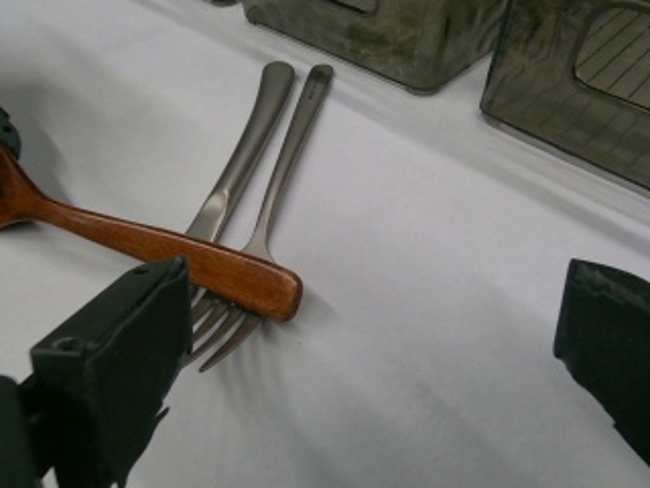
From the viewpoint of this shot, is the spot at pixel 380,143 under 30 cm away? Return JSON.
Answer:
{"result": true}
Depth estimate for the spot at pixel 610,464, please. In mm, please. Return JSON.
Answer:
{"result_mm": 111}
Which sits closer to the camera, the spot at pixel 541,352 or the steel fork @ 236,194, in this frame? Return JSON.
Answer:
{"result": "spot at pixel 541,352"}
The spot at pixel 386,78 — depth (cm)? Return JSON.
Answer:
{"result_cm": 23.5}
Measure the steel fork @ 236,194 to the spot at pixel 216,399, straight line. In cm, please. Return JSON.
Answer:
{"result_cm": 8.4}
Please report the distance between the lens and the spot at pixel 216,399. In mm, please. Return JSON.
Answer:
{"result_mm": 128}
